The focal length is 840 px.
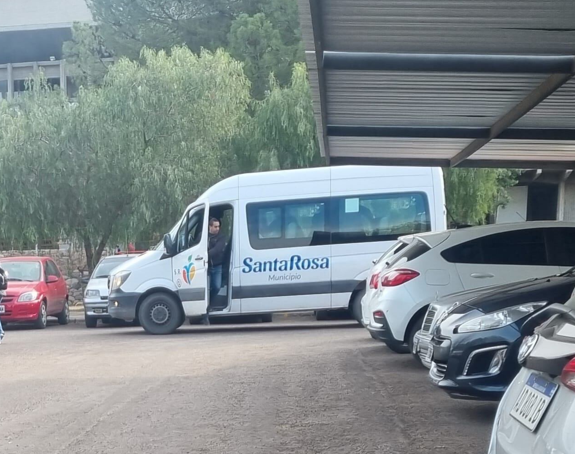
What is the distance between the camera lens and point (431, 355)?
7254 mm

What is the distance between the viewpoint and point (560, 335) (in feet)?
10.1

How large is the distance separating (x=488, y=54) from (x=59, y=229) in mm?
19231

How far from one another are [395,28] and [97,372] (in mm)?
5762

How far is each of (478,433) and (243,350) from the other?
620 cm

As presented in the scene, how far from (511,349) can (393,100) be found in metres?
4.47

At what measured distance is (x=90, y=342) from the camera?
599 inches

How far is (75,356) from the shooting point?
1263cm

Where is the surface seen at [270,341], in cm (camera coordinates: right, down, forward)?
(-28, 190, 1398)

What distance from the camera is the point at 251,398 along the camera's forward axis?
27.3 feet

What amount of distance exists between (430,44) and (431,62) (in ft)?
0.97

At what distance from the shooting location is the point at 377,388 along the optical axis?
8.71 m

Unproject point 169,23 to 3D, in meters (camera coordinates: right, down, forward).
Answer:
(-4.84, -8.38, 34.80)

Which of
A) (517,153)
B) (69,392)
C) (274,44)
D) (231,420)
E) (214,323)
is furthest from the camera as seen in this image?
(274,44)

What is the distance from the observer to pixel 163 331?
16632 mm

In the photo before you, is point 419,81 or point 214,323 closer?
point 419,81

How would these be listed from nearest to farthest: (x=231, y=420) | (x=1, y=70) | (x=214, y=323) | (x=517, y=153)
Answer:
(x=231, y=420) < (x=517, y=153) < (x=214, y=323) < (x=1, y=70)

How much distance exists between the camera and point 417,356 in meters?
8.65

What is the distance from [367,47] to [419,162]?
7.02m

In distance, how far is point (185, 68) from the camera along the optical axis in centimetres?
2651

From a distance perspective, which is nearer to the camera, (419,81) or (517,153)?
(419,81)

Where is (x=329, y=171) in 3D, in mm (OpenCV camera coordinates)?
(844, -1107, 16756)

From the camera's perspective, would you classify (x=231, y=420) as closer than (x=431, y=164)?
Yes
